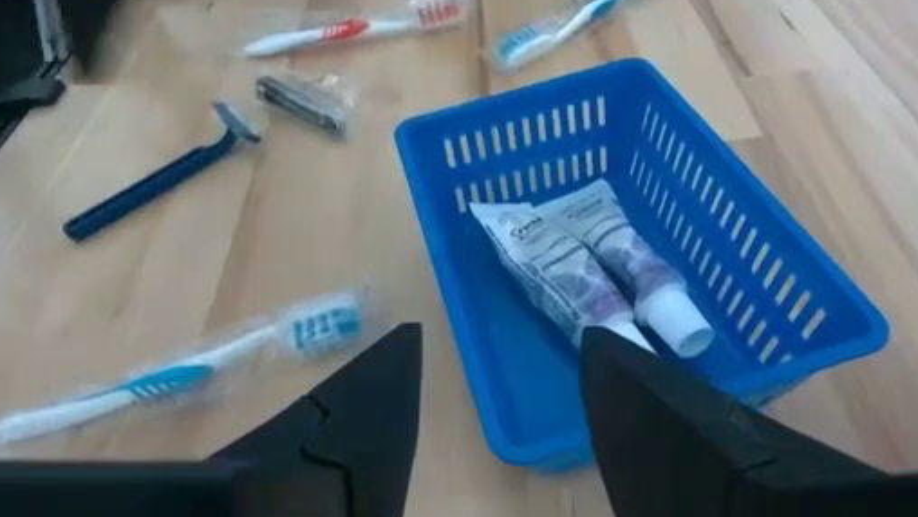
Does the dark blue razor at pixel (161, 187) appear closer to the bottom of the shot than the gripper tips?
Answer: no
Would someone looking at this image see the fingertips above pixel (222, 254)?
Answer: no
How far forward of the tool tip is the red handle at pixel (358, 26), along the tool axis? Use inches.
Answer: 13.3 in
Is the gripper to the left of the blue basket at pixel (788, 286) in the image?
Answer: yes
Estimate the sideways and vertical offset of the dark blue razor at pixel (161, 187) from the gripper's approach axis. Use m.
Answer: 0.178 m to the left, then 0.029 m down
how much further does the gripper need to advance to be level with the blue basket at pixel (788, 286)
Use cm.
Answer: 7.5 cm
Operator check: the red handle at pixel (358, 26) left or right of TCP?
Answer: left
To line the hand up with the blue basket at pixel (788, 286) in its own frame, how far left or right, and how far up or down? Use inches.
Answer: 3.8 in to the right, then 0.9 in down
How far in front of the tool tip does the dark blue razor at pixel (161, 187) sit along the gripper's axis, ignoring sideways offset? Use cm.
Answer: 22.5 cm
